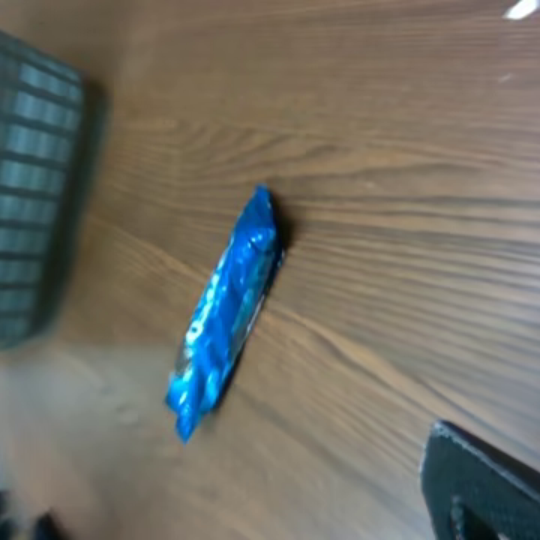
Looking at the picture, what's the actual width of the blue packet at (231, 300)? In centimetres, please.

Roughly 4.3 centimetres.

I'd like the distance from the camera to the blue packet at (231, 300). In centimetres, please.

Roughly 34.2 centimetres.

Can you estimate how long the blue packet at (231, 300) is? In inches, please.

Roughly 7.2 inches.

